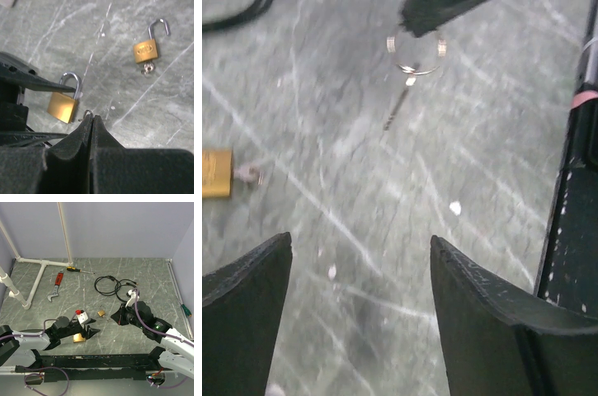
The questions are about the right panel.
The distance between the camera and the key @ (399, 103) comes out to 31 centimeters.
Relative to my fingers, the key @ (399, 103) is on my right.
